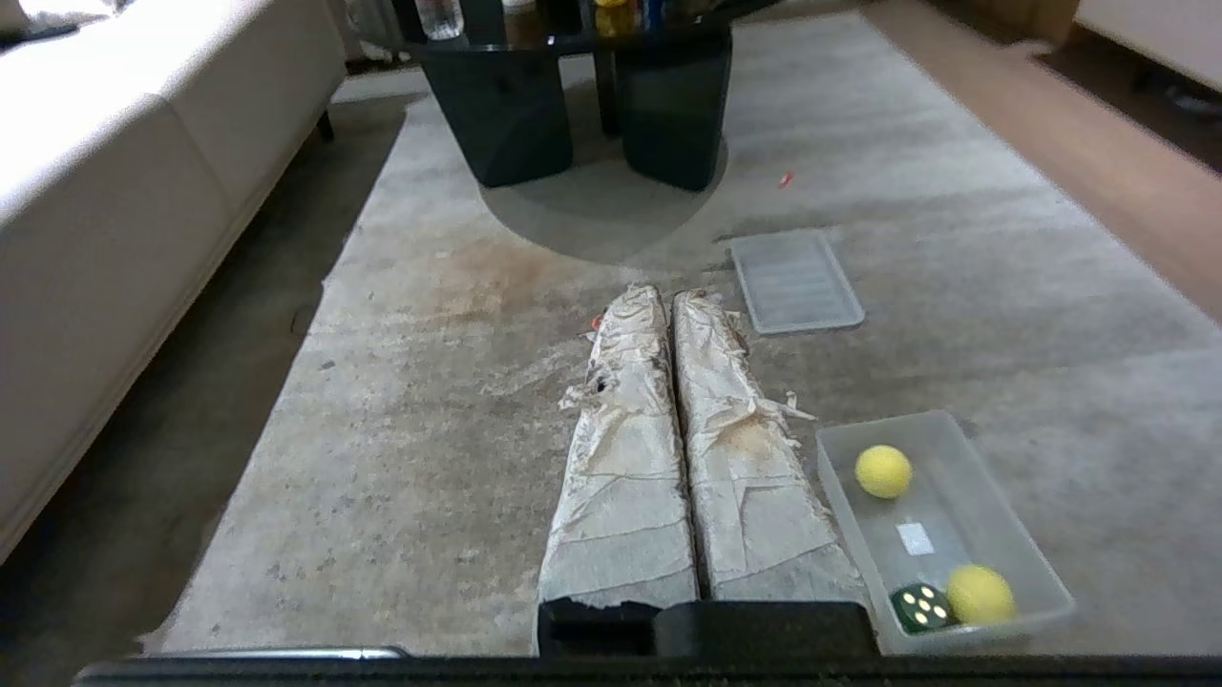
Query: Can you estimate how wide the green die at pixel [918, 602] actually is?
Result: Somewhere near 58 millimetres.
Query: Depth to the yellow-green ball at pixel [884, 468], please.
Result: Roughly 778 millimetres.
